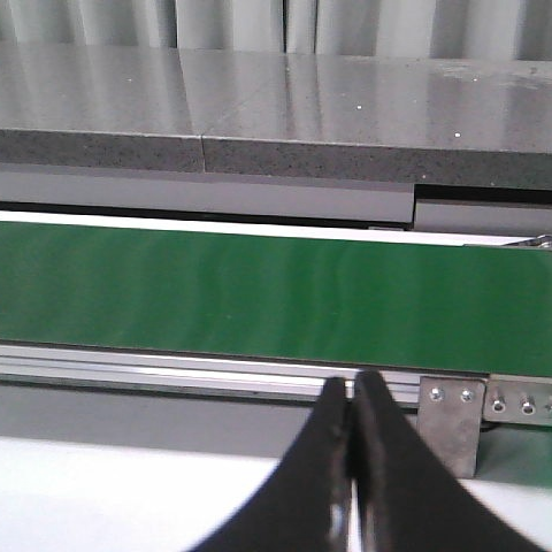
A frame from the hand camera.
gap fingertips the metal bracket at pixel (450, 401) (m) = 0.194
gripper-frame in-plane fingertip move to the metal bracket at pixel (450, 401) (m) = right by 0.049 and down by 0.103
